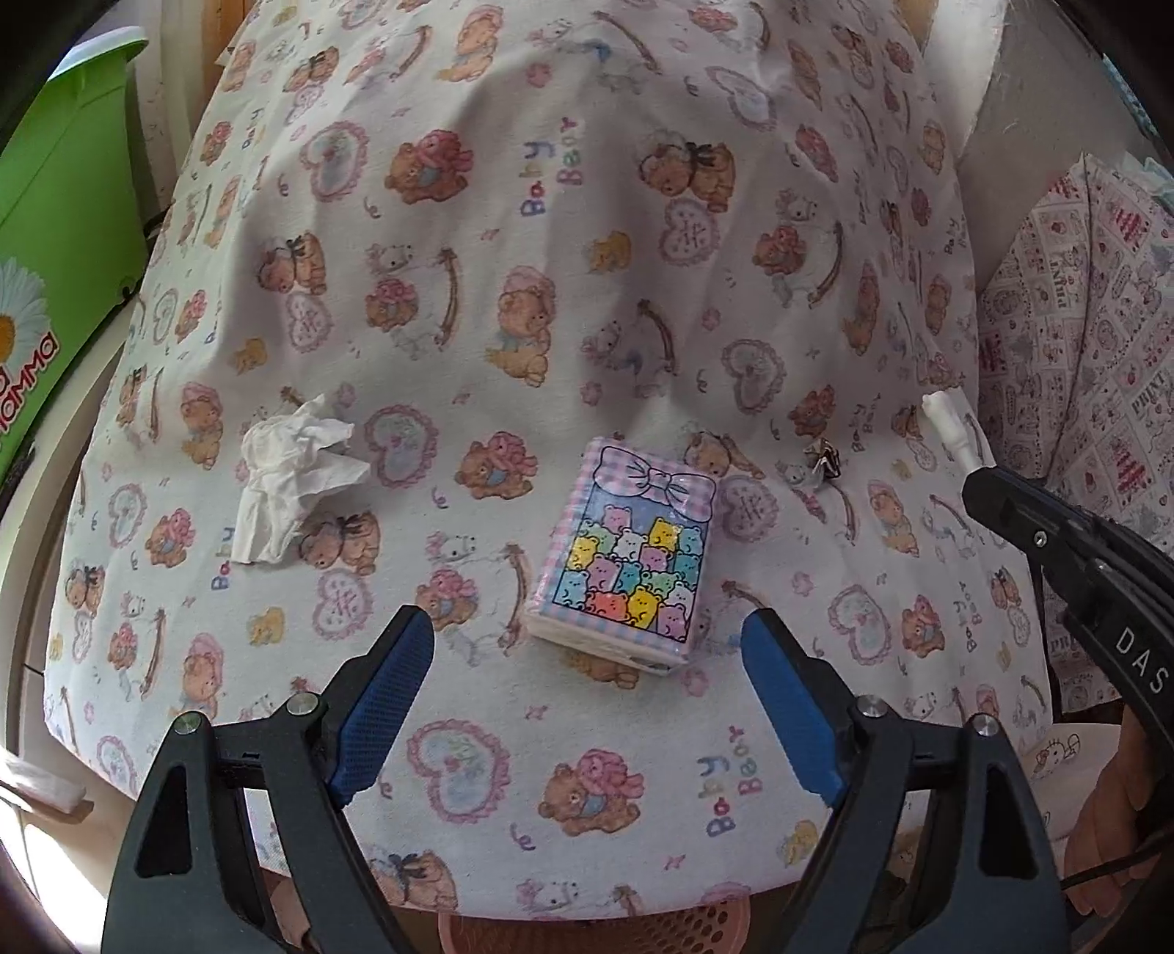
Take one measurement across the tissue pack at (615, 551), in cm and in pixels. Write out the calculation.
Physical size ≈ 4.9 cm
Edge pixels: (555, 531), (699, 579)
Apparent size = sqrt((699 - 555)^2 + (579 - 531)^2) = 152 px
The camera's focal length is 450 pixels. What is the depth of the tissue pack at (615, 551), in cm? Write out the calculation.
Depth = focal length * physical size / apparent size = 450 * 4.9 / 152 = 14.5 cm
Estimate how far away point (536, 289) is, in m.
0.160
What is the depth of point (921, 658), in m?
0.154
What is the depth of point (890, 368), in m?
0.206
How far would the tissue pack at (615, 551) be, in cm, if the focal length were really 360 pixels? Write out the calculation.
Depth = focal length * physical size / apparent size = 360 * 4.9 / 152 = 11.6 cm
